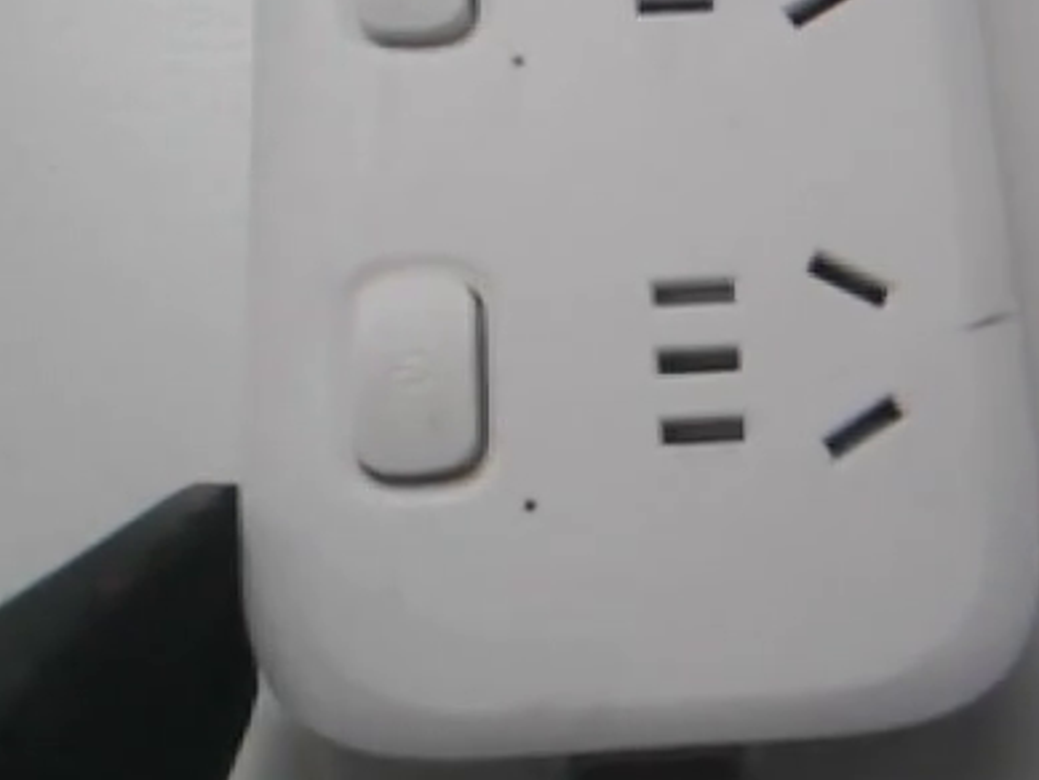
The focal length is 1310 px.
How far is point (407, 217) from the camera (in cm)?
11.8
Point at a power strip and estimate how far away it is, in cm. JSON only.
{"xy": [639, 450], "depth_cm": 11.2}
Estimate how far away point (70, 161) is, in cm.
15.0
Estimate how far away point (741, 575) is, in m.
0.110
